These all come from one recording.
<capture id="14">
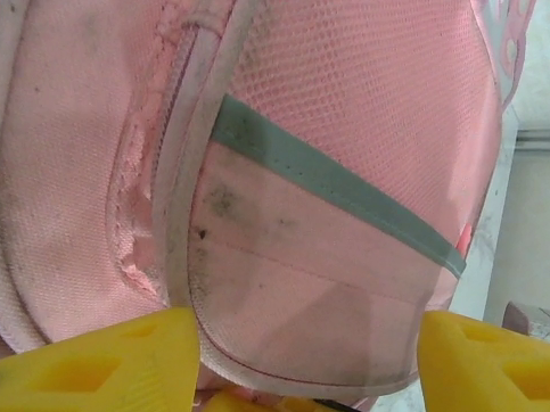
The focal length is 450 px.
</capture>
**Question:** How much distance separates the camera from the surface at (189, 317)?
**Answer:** 90 mm

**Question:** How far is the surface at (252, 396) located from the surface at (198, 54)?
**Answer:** 116 mm

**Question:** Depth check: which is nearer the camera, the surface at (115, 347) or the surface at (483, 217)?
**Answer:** the surface at (115, 347)

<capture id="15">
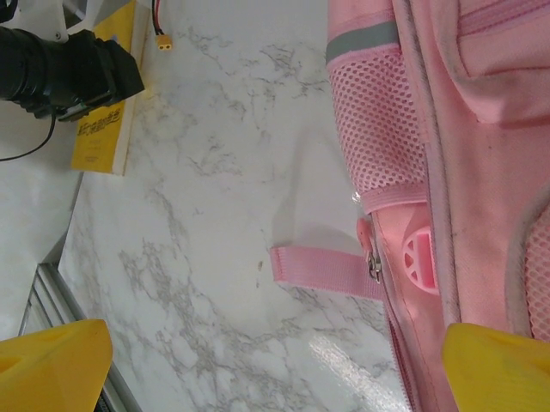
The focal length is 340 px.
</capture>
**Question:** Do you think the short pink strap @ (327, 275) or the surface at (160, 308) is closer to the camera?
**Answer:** the short pink strap @ (327, 275)

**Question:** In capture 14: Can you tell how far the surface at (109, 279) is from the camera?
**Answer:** 124 mm

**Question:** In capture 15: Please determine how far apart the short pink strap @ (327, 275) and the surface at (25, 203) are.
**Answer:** 523 mm

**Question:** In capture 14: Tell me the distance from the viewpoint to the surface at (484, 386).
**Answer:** 62 mm

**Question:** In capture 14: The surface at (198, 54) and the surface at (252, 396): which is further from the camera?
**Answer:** the surface at (252, 396)

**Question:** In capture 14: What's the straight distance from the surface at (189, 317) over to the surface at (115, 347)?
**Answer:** 17 mm

